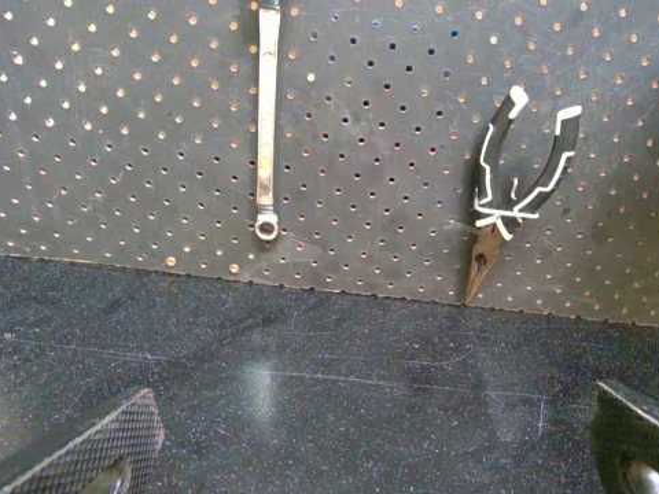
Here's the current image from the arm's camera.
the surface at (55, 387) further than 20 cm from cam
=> yes
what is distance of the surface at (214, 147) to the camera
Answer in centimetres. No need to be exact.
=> 34 cm
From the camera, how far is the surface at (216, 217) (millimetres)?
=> 360 mm
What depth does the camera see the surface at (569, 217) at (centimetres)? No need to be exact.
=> 34 cm
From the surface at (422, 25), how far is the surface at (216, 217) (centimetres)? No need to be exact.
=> 21 cm
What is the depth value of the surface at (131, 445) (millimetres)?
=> 94 mm
